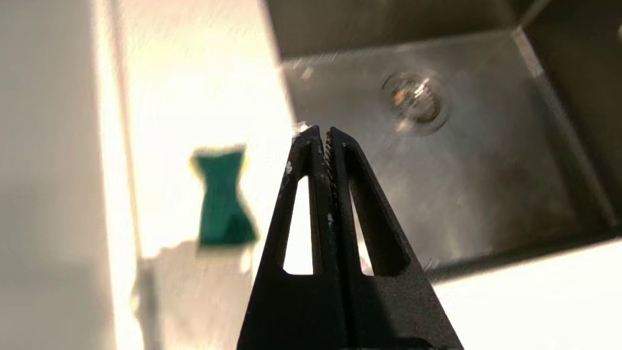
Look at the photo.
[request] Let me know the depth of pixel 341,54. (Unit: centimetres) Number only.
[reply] 70.9
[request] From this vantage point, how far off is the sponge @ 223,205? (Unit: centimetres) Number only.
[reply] 37.0
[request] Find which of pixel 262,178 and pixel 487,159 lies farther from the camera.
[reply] pixel 487,159
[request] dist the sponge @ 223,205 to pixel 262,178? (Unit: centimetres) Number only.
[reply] 4.4
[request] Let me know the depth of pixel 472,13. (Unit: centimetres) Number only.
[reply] 69.3
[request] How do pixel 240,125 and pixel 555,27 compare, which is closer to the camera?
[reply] pixel 240,125
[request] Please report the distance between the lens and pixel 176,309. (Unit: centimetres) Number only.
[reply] 33.0
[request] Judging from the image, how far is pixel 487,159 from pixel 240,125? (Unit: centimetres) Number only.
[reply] 44.4
